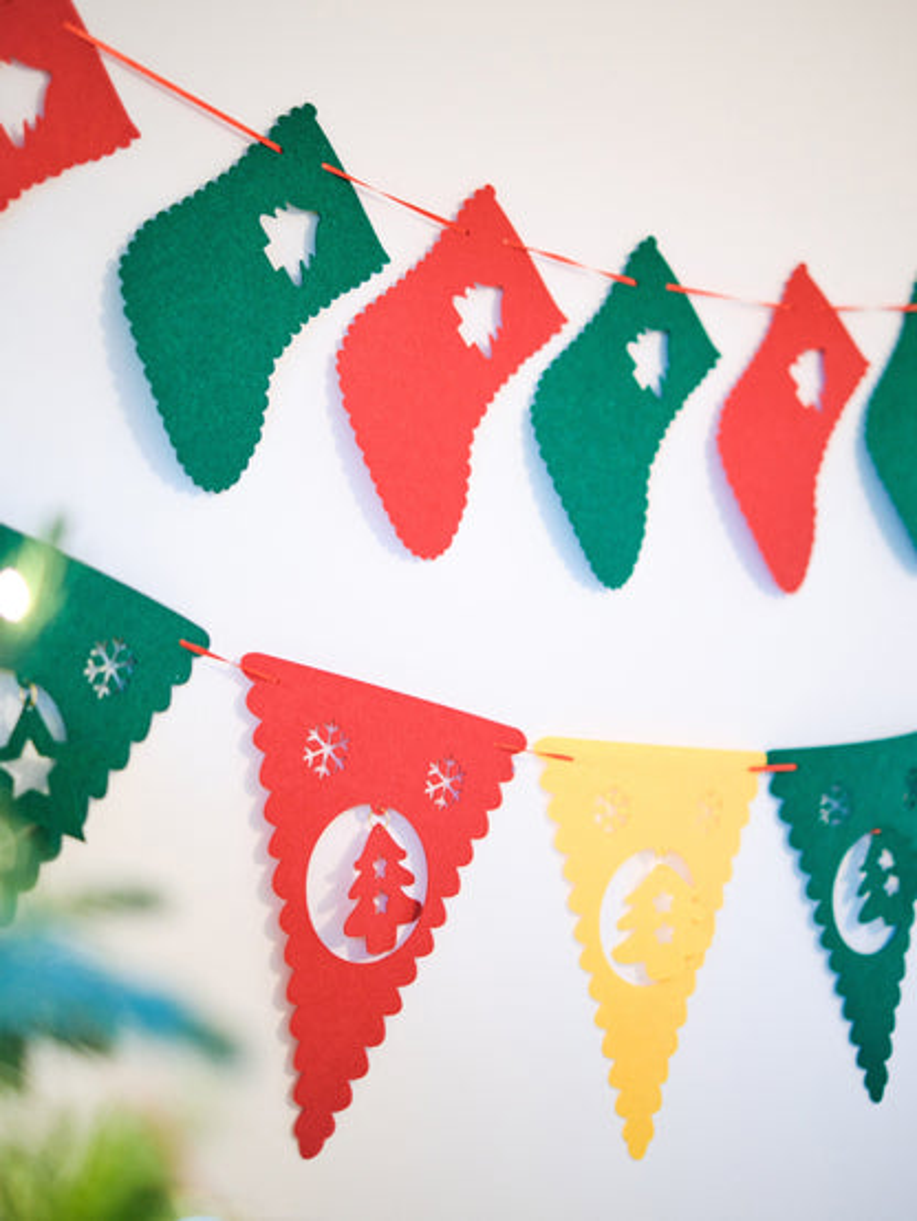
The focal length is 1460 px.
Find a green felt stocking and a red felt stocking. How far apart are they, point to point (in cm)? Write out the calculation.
Green felt stocking: at (241, 292), depth ~ 58.8 cm
Red felt stocking: at (439, 369), depth ~ 63.4 cm
Gap across the image ~ 8.3 cm
Depth gap = 63.4 - 58.8 = 4.6 cm
Straight-line distance = sqrt(gap across the image**2 + depth gap**2) = sqrt(8.3**2 + 4.6**2) = 9.5 cm
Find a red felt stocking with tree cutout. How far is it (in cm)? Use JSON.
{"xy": [788, 426], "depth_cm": 72.5}
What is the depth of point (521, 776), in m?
0.64
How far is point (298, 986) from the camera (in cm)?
57.6
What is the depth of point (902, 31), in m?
0.79
